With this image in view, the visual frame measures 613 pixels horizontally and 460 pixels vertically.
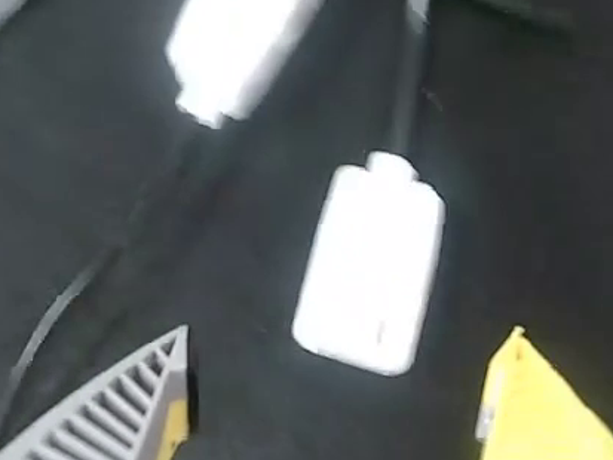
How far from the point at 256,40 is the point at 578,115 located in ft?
0.309

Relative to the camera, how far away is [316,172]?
0.200 meters

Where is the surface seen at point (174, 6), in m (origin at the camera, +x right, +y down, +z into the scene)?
(-0.041, -0.069, 0.206)

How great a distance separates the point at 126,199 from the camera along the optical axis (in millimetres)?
199

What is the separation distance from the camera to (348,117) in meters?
0.202

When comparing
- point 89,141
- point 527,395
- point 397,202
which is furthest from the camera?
point 89,141

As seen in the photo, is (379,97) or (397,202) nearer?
(397,202)

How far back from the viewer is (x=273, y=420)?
19.1 cm

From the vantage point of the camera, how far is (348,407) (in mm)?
191

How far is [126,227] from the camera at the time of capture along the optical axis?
0.197m

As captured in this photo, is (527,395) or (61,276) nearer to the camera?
(527,395)

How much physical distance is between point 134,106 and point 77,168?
2.6cm

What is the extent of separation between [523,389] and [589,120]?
112mm

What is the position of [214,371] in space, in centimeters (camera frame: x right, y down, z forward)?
(-2.6, 4.1, 19.2)

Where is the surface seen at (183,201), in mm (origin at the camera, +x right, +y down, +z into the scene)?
(-37, -9, 199)

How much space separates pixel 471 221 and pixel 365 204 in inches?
1.46

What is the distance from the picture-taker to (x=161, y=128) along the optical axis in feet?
0.660

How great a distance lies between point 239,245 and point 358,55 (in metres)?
0.066

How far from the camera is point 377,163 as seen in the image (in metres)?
0.191

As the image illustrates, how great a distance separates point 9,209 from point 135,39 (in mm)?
65

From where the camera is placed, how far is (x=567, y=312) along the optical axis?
0.196m

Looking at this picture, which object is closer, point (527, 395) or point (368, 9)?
point (527, 395)

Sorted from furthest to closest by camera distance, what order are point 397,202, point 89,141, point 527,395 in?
point 89,141
point 397,202
point 527,395
